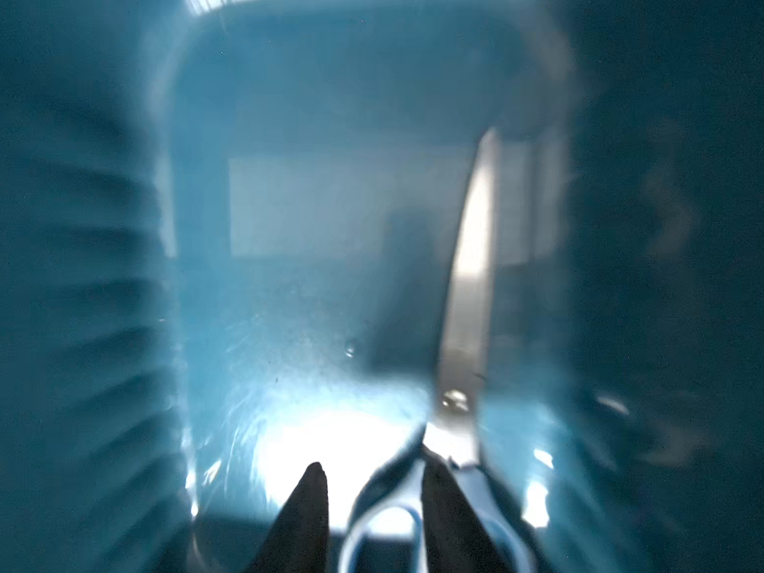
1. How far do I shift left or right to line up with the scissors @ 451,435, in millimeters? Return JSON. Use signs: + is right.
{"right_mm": 24}
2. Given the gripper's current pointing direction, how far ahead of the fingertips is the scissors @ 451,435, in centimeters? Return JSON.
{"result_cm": 2.1}
